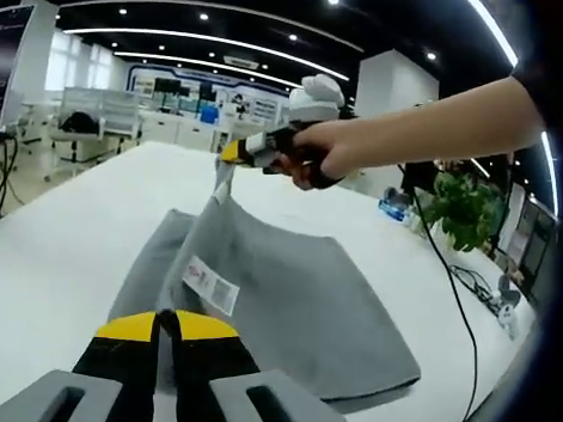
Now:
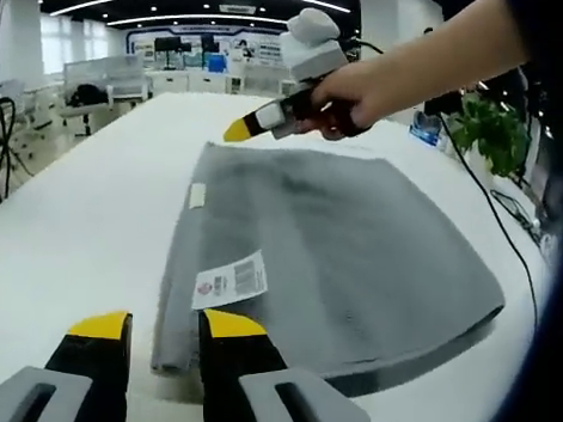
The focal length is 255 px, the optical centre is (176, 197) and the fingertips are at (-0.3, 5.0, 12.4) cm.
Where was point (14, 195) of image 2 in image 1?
[7, 219]
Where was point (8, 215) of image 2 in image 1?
[1, 237]
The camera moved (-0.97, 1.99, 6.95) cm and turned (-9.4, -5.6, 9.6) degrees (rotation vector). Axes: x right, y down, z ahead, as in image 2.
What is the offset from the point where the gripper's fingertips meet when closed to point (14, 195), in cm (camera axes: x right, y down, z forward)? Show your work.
Same point in image 1: (7, 219)
Lens distortion: too large to triangulate
Depth by eye ≈ 28.5 cm
Right of the camera ≈ -21.2 cm
Down from the camera ≈ -0.3 cm
From the fingertips = (right, down, depth) - fingertips = (-21.2, -0.3, 28.5) - (-0.3, 5.0, 12.4) = (-20.9, -5.3, 16.1) cm
Would closing now pinch that exact spot? no
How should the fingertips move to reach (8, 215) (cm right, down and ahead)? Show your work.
Same point in image 1: (1, 237)
Lens distortion: too large to triangulate
Depth by eye ≈ 24.5 cm
Right of the camera ≈ -19.2 cm
Down from the camera ≈ 2.1 cm
From the fingertips = (right, down, depth) - fingertips = (-19.2, 2.1, 24.5) - (-0.3, 5.0, 12.4) = (-18.9, -2.9, 12.1) cm
Would closing now pinch that exact spot? no
